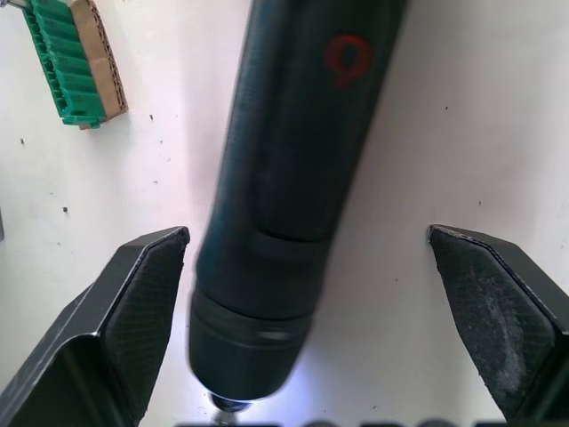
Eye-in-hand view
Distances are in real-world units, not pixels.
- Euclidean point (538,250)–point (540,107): 3.8cm
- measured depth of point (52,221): 17.2cm
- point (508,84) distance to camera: 8.6cm
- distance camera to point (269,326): 9.1cm
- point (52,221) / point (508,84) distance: 19.6cm
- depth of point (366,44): 7.5cm
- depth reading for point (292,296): 9.0cm
